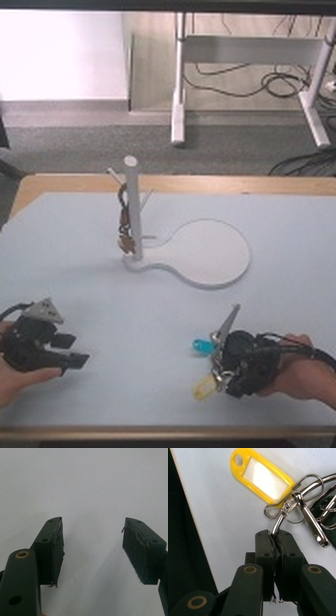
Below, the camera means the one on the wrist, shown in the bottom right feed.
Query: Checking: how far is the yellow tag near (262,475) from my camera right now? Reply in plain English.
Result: About 10.5 centimeters from the camera.
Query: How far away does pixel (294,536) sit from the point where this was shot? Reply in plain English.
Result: About 10.7 centimeters.
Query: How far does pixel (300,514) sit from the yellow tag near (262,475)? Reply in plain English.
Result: Estimated: 3.5 centimeters.
